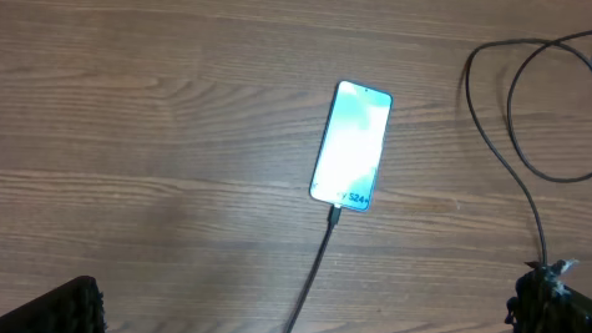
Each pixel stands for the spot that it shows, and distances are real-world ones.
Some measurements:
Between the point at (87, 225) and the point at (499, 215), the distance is 0.512 m.
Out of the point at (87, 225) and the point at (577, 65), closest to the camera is the point at (87, 225).
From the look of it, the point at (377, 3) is 0.556 m from the camera.
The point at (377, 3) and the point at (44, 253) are 0.520 m apart.
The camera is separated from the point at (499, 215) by 0.537 m.
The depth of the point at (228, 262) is 0.478 m.
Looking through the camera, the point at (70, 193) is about 0.464 m away.
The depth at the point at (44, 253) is 0.451 m.
